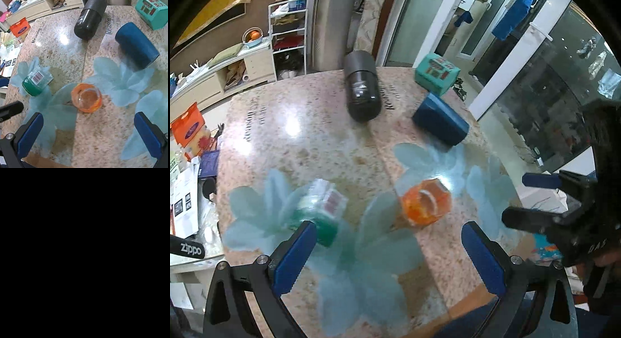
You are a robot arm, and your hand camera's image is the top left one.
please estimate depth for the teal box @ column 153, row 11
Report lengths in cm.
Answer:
roughly 21.9 centimeters
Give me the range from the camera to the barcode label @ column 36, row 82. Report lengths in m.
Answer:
roughly 0.271 meters
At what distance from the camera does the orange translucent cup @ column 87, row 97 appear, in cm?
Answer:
roughly 27.7 centimeters
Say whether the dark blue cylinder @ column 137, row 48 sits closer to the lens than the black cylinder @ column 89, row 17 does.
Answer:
yes
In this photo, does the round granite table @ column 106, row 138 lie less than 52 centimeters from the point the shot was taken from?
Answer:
yes
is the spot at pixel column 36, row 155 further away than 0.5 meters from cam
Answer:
no
